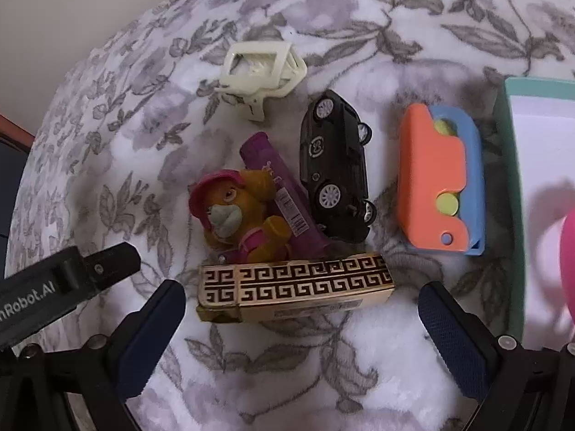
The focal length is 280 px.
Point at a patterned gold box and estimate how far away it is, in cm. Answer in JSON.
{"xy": [237, 293], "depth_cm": 10.0}
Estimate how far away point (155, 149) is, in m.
0.21
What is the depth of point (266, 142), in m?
0.16
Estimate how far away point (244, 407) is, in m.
0.13
